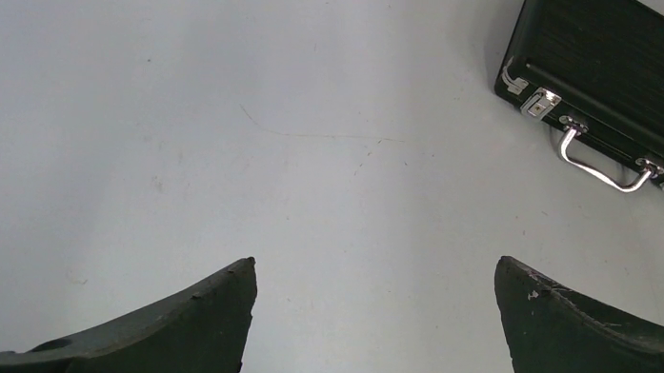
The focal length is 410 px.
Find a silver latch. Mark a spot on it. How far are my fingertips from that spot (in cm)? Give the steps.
Where the fingertips would meet: pixel (374, 270), depth ≈ 14.9 cm
Silver latch: pixel (543, 101), depth ≈ 44.7 cm
Forward = object depth − fingertip depth = 44.7 − 14.9 = 29.8 cm
Right of the fingertips ≈ 18.2 cm
Down from the fingertips ≈ -14.6 cm
Total distance = √(forward² + right² + down²) = √(29.8² + 18.2² + (-14.6)²) = 37.8 cm
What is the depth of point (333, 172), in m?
0.391
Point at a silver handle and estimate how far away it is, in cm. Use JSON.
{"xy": [596, 172], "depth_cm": 46.8}
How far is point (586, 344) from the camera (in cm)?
8.5
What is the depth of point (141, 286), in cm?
31.5
